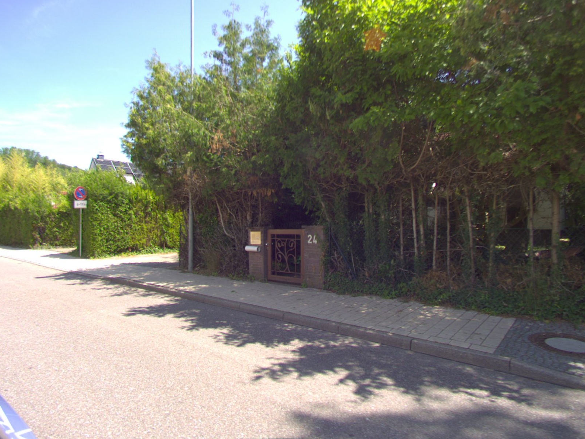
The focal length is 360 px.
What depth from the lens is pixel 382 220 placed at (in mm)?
6897

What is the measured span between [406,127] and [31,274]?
11555 millimetres

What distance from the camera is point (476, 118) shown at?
15.9 feet

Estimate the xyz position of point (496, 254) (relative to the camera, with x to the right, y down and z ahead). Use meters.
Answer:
(3.52, 0.58, 6.41)

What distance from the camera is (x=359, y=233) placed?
776cm

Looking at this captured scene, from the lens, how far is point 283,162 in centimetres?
776

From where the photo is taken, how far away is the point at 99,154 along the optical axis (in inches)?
1503

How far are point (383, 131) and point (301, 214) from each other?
737 cm

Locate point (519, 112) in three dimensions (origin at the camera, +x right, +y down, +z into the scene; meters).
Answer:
(2.90, -1.33, 4.74)

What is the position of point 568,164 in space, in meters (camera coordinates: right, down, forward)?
(3.79, -0.74, 5.12)

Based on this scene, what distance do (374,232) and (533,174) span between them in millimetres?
2724

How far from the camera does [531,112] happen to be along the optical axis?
463 cm

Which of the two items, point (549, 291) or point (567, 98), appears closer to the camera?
point (567, 98)

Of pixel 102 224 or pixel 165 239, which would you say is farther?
pixel 165 239

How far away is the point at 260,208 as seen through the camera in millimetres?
8936

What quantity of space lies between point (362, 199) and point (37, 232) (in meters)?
19.6

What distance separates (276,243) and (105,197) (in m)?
10.4

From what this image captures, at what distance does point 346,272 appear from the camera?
7.31 metres

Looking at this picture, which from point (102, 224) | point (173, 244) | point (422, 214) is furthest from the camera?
point (173, 244)

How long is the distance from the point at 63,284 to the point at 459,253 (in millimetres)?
9268

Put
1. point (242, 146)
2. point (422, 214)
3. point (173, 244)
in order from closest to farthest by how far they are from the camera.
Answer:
point (422, 214) < point (242, 146) < point (173, 244)

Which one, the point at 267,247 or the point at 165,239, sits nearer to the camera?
the point at 267,247

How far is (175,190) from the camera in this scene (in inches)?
433
